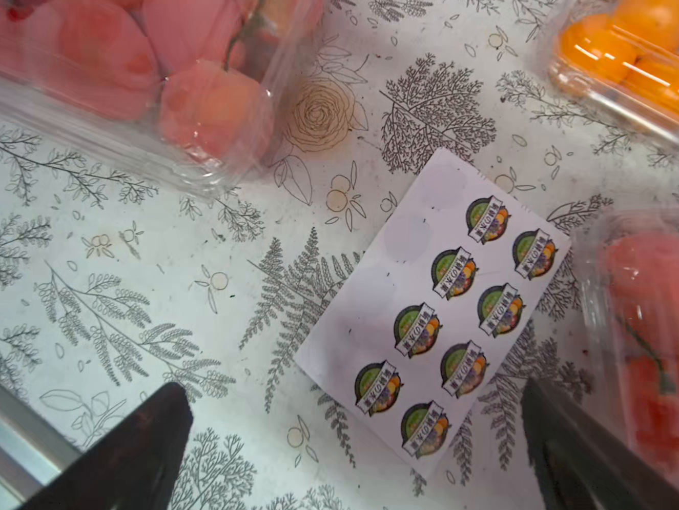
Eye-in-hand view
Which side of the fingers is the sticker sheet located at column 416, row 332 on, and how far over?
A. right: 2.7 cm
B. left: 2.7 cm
A
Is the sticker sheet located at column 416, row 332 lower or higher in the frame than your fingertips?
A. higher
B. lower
A
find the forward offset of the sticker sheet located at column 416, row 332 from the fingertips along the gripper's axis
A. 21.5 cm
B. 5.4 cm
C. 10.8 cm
B
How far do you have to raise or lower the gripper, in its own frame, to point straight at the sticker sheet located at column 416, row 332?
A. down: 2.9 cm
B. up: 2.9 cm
A
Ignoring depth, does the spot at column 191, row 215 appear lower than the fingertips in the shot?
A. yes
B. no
B
